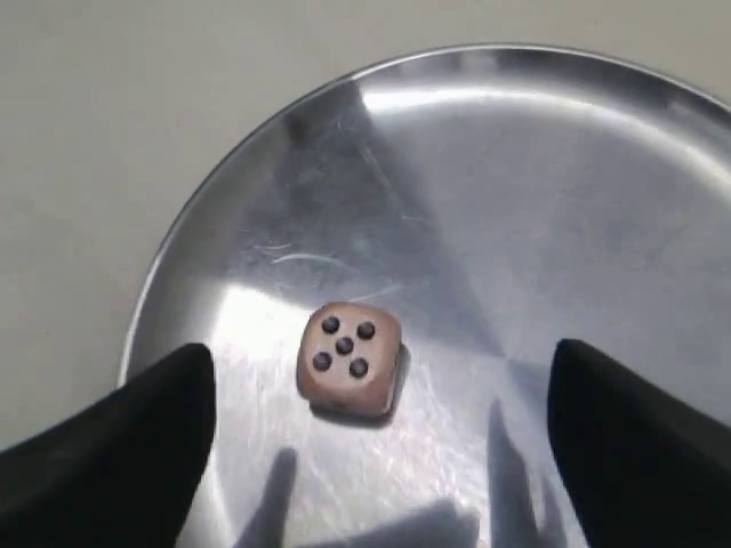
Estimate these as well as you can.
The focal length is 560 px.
For the surface at column 130, row 170 versus the surface at column 139, row 298, closer to the camera is the surface at column 139, row 298.
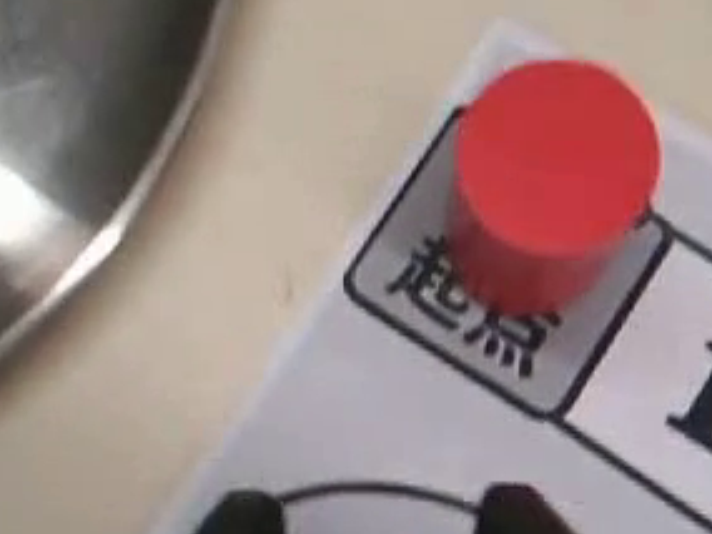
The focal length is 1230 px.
For the surface at column 610, row 181 versus the surface at column 507, row 38, closer to the camera is the surface at column 610, row 181.
